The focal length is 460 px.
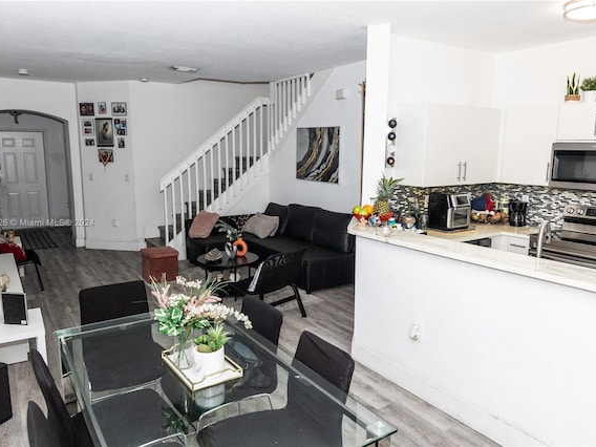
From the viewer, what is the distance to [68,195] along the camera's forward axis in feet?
30.0

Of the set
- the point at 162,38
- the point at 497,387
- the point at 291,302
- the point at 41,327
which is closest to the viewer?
the point at 497,387

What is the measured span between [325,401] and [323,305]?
3.09 meters

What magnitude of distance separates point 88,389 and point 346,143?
463 centimetres

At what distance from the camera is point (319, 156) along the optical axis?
6584mm

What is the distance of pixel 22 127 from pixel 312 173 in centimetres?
646

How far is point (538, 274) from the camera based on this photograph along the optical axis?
8.06 feet

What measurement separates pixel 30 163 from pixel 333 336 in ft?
27.1

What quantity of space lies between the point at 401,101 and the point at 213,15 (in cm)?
183

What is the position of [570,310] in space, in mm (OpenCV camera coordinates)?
(1412, 449, 2393)

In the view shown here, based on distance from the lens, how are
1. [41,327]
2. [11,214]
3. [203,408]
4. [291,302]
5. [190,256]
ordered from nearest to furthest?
[203,408] < [41,327] < [291,302] < [190,256] < [11,214]

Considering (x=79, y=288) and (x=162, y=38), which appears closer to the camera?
(x=162, y=38)

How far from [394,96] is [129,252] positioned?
5262mm

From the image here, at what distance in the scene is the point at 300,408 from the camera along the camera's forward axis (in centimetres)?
205

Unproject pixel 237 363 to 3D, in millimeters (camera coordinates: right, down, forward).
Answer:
(-311, 721, 2366)

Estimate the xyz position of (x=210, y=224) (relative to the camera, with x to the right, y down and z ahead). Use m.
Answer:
(-1.29, 0.01, 6.77)

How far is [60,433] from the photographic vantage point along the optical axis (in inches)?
73.4

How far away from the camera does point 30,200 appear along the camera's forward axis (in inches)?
383

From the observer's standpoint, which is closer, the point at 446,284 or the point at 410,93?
the point at 446,284

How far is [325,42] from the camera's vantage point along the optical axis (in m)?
4.43

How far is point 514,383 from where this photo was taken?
2684 millimetres

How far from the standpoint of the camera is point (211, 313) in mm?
2160
